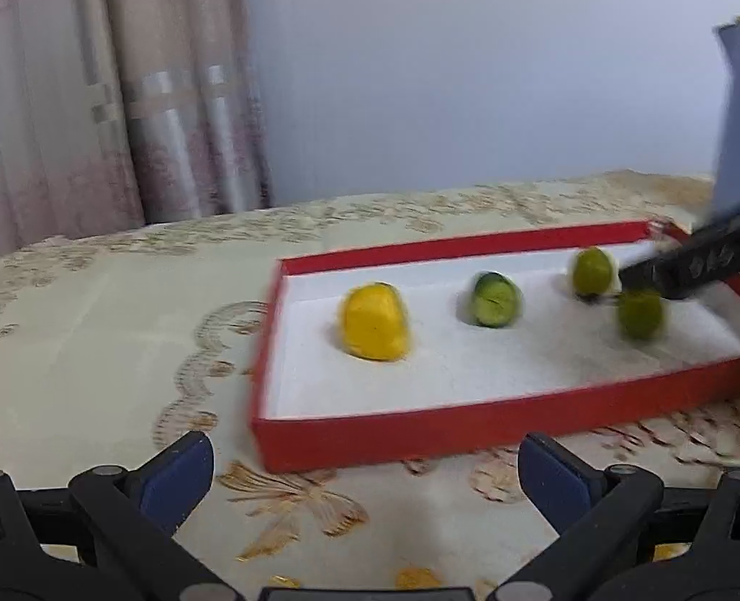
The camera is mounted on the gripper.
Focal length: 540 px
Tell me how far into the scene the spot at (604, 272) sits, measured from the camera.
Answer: approximately 13.8 in
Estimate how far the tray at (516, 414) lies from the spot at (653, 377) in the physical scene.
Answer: approximately 2.8 in
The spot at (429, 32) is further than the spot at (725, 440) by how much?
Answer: approximately 33.5 in
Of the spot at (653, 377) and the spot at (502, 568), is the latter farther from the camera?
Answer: no
